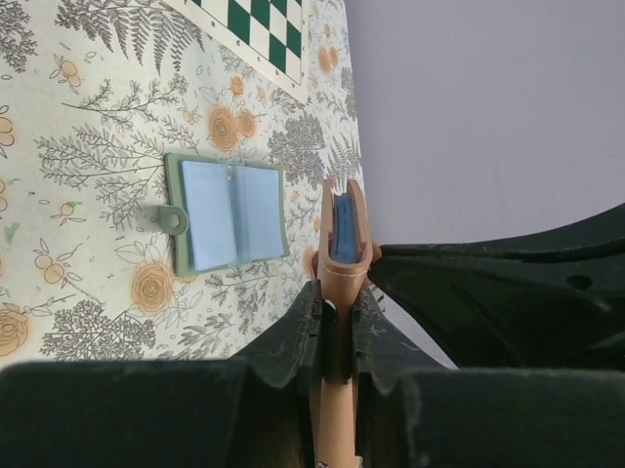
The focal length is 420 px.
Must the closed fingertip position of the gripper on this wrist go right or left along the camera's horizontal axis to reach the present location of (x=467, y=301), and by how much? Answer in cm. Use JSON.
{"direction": "right", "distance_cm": 5.5}

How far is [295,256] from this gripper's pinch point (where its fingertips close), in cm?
38.8

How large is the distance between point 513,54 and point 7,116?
26.01 inches

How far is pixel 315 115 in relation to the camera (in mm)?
601

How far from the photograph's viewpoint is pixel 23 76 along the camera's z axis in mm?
263

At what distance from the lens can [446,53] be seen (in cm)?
68.3

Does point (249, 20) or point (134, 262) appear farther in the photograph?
point (249, 20)

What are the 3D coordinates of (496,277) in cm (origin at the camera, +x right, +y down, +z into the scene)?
(7.2, 1.7, 15.8)

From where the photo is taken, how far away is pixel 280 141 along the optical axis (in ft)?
1.689

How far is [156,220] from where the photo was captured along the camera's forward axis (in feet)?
1.138

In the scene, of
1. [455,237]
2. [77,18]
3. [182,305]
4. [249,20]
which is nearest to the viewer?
[77,18]

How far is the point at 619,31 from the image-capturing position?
0.571 m

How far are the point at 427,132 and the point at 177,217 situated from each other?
1.679 ft

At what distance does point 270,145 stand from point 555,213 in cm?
47.6

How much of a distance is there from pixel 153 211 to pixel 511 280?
10.99 inches

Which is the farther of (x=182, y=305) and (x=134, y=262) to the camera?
(x=182, y=305)

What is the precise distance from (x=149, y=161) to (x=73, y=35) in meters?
0.096

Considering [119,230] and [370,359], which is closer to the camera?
[370,359]

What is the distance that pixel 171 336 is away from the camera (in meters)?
0.355

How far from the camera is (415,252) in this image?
0.171 m

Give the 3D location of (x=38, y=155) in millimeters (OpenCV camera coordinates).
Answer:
(-167, -48, 269)

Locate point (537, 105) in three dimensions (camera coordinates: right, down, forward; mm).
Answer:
(356, -203, 637)

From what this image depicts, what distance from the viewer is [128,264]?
32.2 cm

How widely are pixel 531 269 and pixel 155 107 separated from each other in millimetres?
309

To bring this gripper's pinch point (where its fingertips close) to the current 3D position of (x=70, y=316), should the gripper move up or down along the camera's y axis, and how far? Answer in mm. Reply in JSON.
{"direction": "down", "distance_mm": 33}

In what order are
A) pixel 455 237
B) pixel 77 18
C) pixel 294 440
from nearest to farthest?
pixel 294 440 → pixel 77 18 → pixel 455 237

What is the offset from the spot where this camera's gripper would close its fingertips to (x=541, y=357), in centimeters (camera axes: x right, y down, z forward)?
(8.5, 3.1, 1.6)
